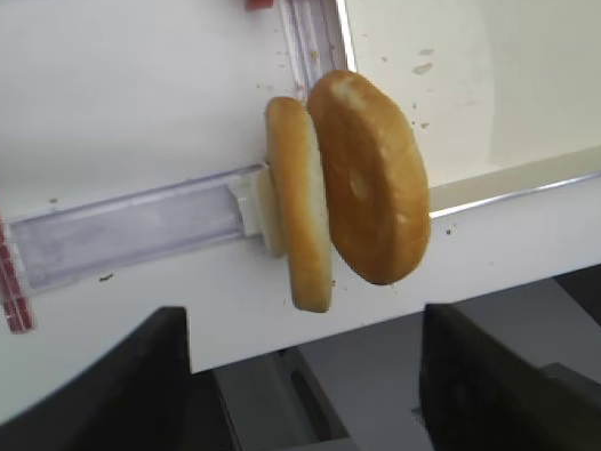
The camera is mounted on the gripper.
Distance of the spot at pixel [9, 241] from camera < 21 centimetres? (yes/no)
no
Estimate the real-world distance between the spot at pixel [240, 328] and the spot at pixel [347, 111].
Between the spot at pixel [240, 328] and the spot at pixel [347, 111], the distance is 14.3 centimetres.
Checking: how far is the spot at pixel [177, 415] from my camera right now?
The spot at pixel [177, 415] lies at roughly 10.9 centimetres from the camera.
how about the spot at pixel [7, 133], is it farther than 61 centimetres from the camera
(yes/no)
no
